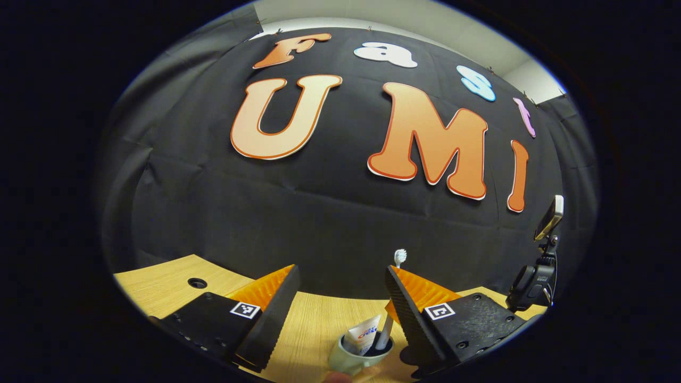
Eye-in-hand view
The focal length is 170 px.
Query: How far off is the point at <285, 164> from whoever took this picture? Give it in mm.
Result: It's 391mm away.
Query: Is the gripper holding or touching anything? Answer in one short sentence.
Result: The gripper's jaws are open with nothing held between them, though the right jaw is close to a toothbrush and may be touching it.
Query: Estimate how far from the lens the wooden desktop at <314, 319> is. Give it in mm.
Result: It's roughly 289mm from the lens.
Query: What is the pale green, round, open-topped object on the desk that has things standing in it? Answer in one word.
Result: Cup
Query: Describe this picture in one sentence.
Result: A fisheye view shows an open black and orange gripper over a wooden desk with a cup of toiletries, in front of a black cloth backdrop with large letters reading "Fast UMI".
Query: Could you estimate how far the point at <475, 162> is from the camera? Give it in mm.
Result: It's about 355mm away.
